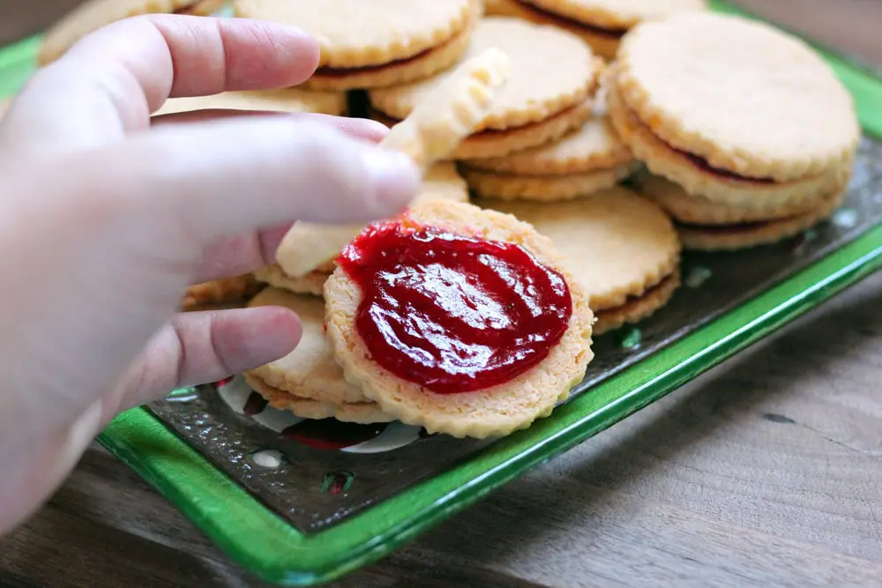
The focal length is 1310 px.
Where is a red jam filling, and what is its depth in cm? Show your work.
Position in the image: (454, 307)
Endpoints: (338, 261), (562, 333)
Size in pixels = sqrt((562 - 338)^2 + (333 - 261)^2) = 235 px
Physical size: about 5.0 cm
Depth = focal length * physical size / size in pixels = 1310 * 5.0 / 235 = 27.9 cm
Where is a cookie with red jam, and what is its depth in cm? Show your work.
Position in the image: (459, 321)
Endpoints: (327, 281), (589, 360)
Size in pixels = sqrt((589 - 327)^2 + (360 - 281)^2) = 274 px
Physical size: about 5.7 cm
Depth = focal length * physical size / size in pixels = 1310 * 5.7 / 274 = 27.3 cm
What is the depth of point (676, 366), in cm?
28.1
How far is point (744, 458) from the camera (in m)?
0.295
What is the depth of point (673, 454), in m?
0.294
